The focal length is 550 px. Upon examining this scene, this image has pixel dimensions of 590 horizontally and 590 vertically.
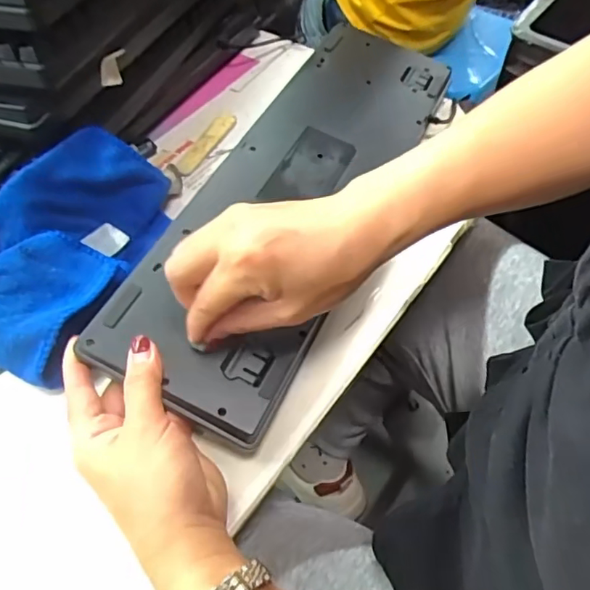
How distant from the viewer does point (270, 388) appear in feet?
1.165

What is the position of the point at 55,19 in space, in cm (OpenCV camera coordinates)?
(-17.7, -20.3, 39.9)

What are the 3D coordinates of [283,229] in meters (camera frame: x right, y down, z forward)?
(-0.006, -0.036, 0.301)

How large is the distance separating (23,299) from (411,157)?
0.950 ft

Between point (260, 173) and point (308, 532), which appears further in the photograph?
point (260, 173)

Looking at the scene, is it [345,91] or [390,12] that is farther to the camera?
[390,12]

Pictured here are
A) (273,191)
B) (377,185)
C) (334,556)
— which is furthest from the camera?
(273,191)

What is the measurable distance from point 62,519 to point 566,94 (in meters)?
0.399

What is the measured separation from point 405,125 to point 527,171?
20.7cm

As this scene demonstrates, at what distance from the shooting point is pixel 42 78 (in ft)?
1.295

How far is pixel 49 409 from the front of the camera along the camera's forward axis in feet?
1.248

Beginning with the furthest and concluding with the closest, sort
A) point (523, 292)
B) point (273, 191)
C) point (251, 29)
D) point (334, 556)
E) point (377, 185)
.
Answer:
point (251, 29)
point (523, 292)
point (273, 191)
point (334, 556)
point (377, 185)

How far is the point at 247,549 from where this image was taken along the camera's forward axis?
0.368m

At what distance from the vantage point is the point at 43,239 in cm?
40.3

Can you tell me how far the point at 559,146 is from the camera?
31.4 centimetres

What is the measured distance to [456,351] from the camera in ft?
1.678

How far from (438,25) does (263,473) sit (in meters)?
0.883

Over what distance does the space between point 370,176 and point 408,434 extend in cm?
83.2

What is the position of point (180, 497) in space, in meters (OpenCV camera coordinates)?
(-0.060, 0.106, 0.287)

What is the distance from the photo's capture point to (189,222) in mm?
411

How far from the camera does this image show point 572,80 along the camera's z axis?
0.314 m

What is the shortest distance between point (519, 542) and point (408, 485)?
2.730ft

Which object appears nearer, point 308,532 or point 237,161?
point 308,532
